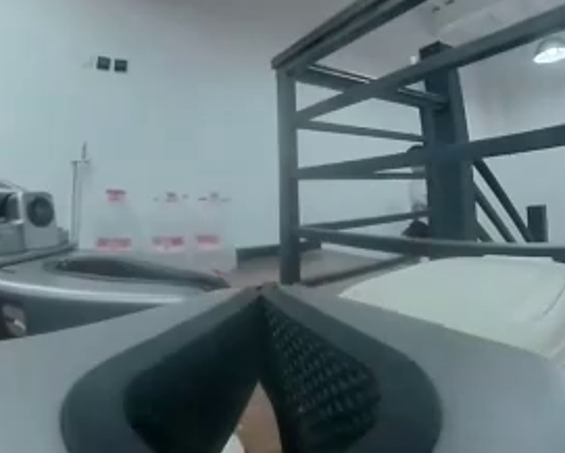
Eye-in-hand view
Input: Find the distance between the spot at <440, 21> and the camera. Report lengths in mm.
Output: about 4002 millimetres
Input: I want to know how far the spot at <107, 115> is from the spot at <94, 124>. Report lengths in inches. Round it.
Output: about 4 inches
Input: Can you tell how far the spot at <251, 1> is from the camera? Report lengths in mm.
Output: about 2517 millimetres
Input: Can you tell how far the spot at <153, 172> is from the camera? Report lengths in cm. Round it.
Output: about 227 centimetres
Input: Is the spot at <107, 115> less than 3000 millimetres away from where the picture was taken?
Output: yes
